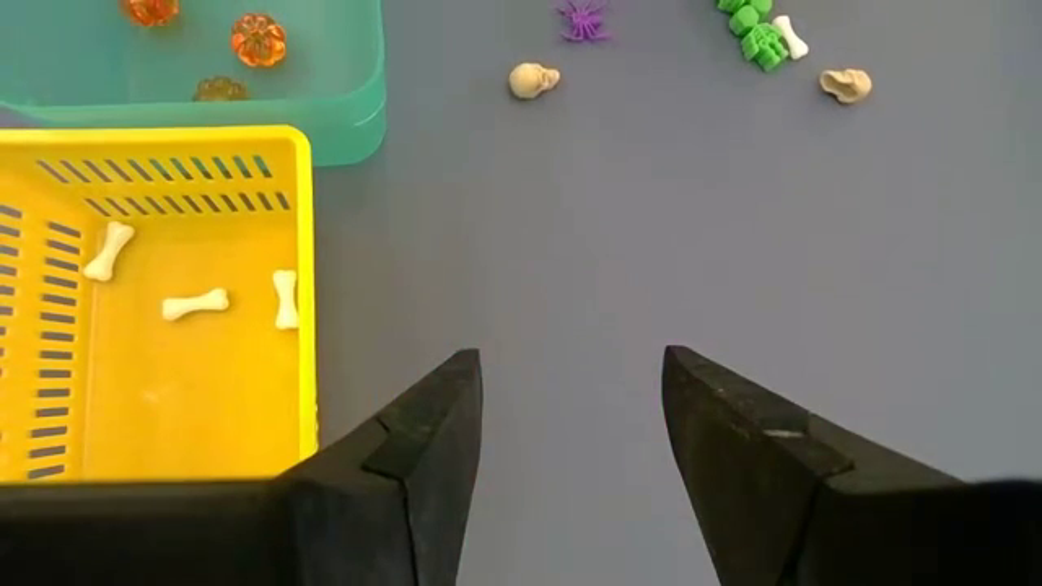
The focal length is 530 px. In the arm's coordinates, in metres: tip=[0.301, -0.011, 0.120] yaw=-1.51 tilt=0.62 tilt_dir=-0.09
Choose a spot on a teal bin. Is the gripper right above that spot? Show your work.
Teal bin: at (100, 72)
Where the gripper would land: (513, 406)
Error right in the picture: about -0.176 m
Error up in the picture: about 0.134 m
Picture right, in the arm's axes = (cos(yaw), sin(yaw)) = (cos(-1.51), sin(-1.51)) = (0.061, -0.998)
Picture up, in the arm's axes = (-sin(yaw), cos(yaw)) = (0.998, 0.061)
Move = error right * picture right + error up * picture up = -0.176 * (0.061, -0.998) + 0.134 * (0.998, 0.061) = (0.123, 0.184) m
Goal = tip + move = (0.301, -0.011) + (0.123, 0.184) = (0.424, 0.173) m
Length of the move = sqrt(0.123^2 + 0.184^2) = 0.221 m
Lined up (within 0.02 m)? 0.221 >= 0.02, so no
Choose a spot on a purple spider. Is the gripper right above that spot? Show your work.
Purple spider: at (588, 26)
Where the gripper would land: (513, 406)
Error right in the picture: about 0.036 m
Error up in the picture: about 0.188 m
Picture right, in the arm's axes = (cos(yaw), sin(yaw)) = (cos(-1.51), sin(-1.51)) = (0.061, -0.998)
Picture up, in the arm's axes = (-sin(yaw), cos(yaw)) = (0.998, 0.061)
Move = error right * picture right + error up * picture up = 0.036 * (0.061, -0.998) + 0.188 * (0.998, 0.061) = (0.190, -0.024) m
Goal = tip + move = (0.301, -0.011) + (0.190, -0.024) = (0.491, -0.035) m
Length of the move = sqrt(0.190^2 + (-0.024)^2) = 0.192 m
Lined up (within 0.02 m)? 0.192 >= 0.02, so no
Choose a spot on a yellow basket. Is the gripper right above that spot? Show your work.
Yellow basket: at (147, 397)
Where the gripper would land: (513, 406)
Error right in the picture: about -0.147 m
Error up in the picture: about 0.002 m
Picture right, in the arm's axes = (cos(yaw), sin(yaw)) = (cos(-1.51), sin(-1.51)) = (0.061, -0.998)
Picture up, in the arm's axes = (-sin(yaw), cos(yaw)) = (0.998, 0.061)
Move = error right * picture right + error up * picture up = -0.147 * (0.061, -0.998) + 0.002 * (0.998, 0.061) = (-0.007, 0.147) m
Goal = tip + move = (0.301, -0.011) + (-0.007, 0.147) = (0.294, 0.136) m
Length of the move = sqrt((-0.007)^2 + 0.147^2) = 0.147 m
Lined up (within 0.02 m)? 0.147 >= 0.02, so no
